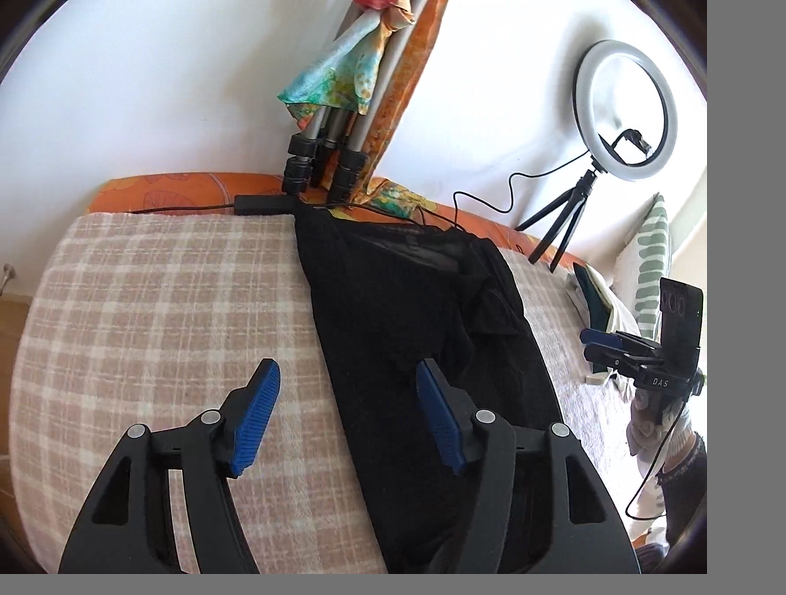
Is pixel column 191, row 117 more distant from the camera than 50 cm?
no
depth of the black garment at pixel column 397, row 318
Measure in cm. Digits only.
21.0
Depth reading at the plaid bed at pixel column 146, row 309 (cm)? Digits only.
15.9
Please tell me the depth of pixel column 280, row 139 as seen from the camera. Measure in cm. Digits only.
26.9
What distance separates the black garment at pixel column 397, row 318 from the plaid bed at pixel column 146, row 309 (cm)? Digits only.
19.4
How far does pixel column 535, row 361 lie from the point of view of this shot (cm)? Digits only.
23.6
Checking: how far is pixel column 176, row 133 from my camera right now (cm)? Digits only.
22.3
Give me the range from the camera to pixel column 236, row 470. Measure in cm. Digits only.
6.2
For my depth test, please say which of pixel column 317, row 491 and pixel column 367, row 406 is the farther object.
pixel column 367, row 406
